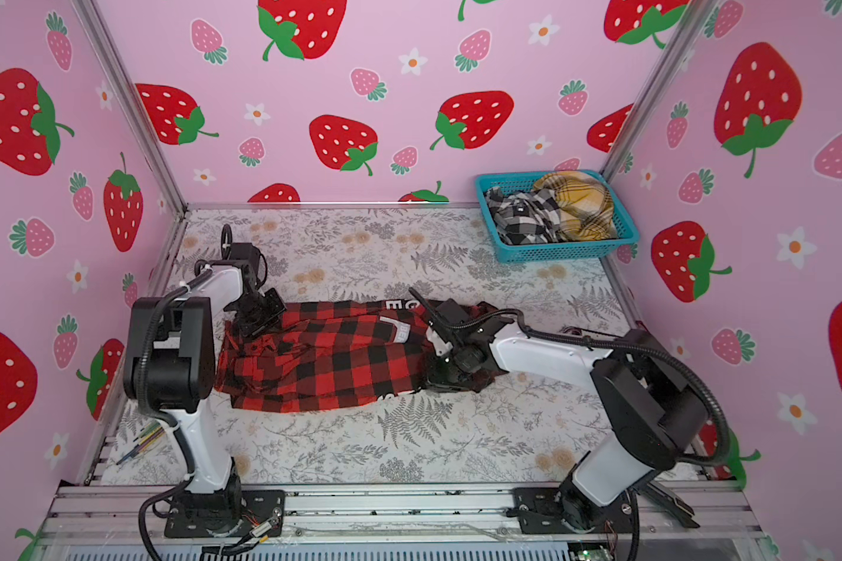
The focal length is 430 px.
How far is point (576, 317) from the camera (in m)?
1.008
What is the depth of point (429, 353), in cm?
82.6
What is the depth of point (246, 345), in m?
0.939
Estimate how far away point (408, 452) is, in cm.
82.0
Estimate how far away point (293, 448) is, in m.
0.827
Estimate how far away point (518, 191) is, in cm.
118.9
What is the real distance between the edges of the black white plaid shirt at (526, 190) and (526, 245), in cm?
17.6
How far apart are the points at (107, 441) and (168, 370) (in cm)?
50.0
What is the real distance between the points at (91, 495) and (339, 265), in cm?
67.6
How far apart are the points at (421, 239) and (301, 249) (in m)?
0.320
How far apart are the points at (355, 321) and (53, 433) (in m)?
0.593
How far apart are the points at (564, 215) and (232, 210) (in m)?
0.899
